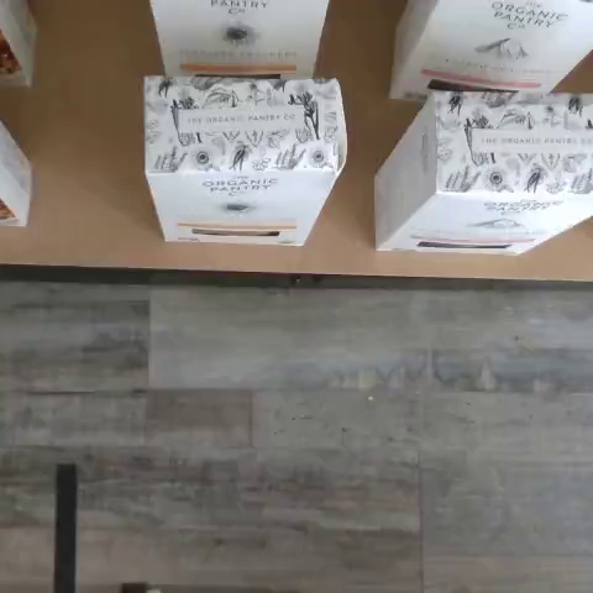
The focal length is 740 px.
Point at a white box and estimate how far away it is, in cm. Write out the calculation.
Location: (245, 155)
Opposite edges: (146, 159), (343, 163)
Span in pixels = sqrt((343 - 146)^2 + (163 - 159)^2) = 197 px
Physical span ≈ 12.1 cm
Distance = focal length * physical span / span in pixels = 740 * 12.1 / 197 = 45.5 cm
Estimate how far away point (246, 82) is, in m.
0.459
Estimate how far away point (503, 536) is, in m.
0.663
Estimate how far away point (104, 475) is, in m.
0.678
